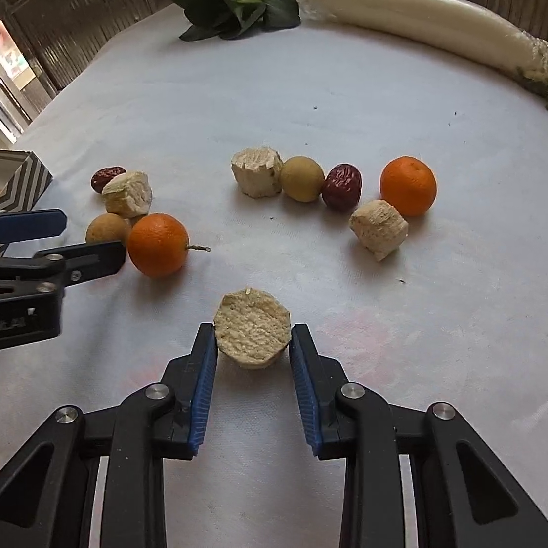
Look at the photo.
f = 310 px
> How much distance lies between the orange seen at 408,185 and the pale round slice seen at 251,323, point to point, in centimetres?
Roughly 10.1 cm in a straight line.
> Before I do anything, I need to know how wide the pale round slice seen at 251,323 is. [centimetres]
Looks like 3.1 cm.
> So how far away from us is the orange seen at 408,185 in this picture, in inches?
That's 5.3 in.
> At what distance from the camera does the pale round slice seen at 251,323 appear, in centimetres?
Around 11.6 cm.
